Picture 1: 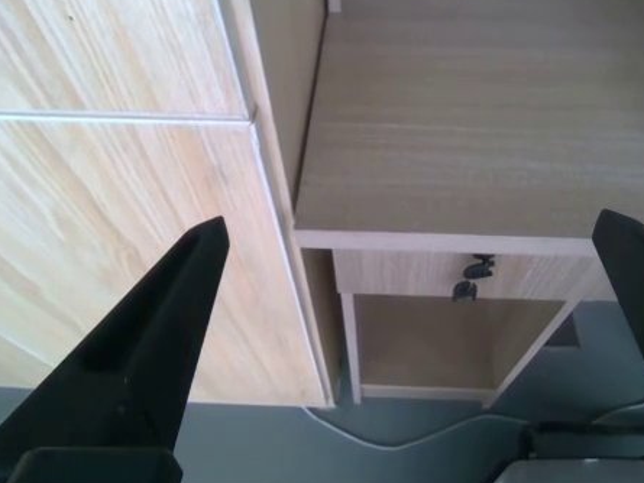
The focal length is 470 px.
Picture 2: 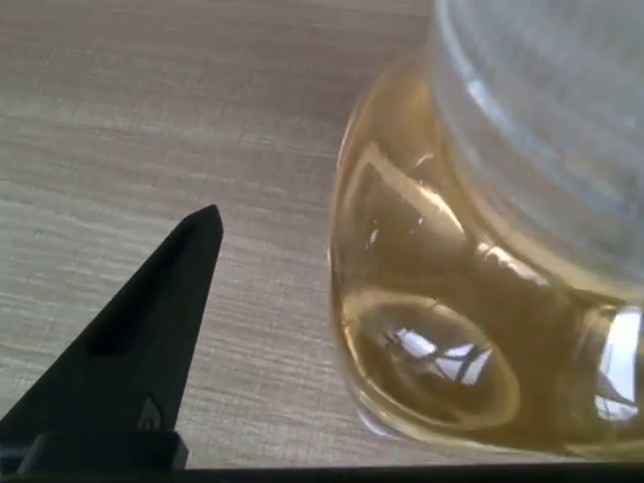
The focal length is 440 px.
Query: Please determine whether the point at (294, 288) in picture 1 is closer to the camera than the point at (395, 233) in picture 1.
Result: nope
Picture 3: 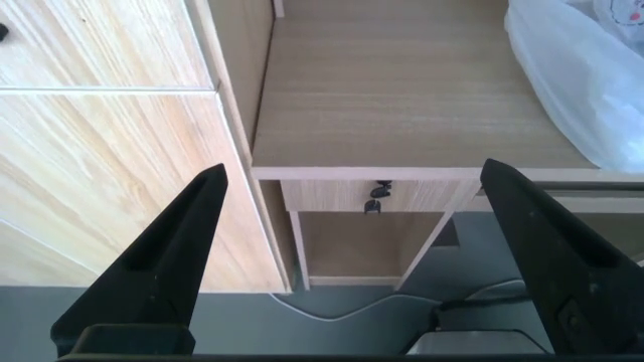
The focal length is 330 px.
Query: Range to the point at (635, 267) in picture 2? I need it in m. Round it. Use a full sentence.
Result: The point at (635, 267) in picture 2 is at a depth of 0.19 m.
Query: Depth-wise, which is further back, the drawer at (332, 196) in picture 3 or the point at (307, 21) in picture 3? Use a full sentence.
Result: As for the drawer at (332, 196) in picture 3 and the point at (307, 21) in picture 3, the farther away is the point at (307, 21) in picture 3.
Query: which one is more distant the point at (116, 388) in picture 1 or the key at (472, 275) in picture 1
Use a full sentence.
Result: Between the point at (116, 388) in picture 1 and the key at (472, 275) in picture 1, the greater distance from the camera belongs to the key at (472, 275) in picture 1.
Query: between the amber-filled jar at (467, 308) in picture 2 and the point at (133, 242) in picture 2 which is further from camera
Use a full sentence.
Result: Between the amber-filled jar at (467, 308) in picture 2 and the point at (133, 242) in picture 2, the greater distance from the camera belongs to the point at (133, 242) in picture 2.
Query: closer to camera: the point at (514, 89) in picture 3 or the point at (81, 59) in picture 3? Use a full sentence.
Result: From the camera's viewpoint, the closer of the point at (514, 89) in picture 3 and the point at (81, 59) in picture 3 is the point at (81, 59) in picture 3.
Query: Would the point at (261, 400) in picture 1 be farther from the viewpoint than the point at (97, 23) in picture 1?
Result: yep
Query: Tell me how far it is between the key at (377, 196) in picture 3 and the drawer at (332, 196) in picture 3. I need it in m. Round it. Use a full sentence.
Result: The segment joining the key at (377, 196) in picture 3 and the drawer at (332, 196) in picture 3 has a length of 0.07 m.
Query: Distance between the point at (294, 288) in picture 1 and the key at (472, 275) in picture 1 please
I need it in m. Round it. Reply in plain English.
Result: Straight-line distance, the point at (294, 288) in picture 1 to the key at (472, 275) in picture 1: 0.19 m.
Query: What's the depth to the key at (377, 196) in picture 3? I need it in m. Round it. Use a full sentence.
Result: In camera coordinates, the key at (377, 196) in picture 3 has a depth of 0.46 m.
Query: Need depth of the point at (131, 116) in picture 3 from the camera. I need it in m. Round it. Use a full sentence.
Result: Judging by eye, the point at (131, 116) in picture 3 is 0.35 m from the camera.
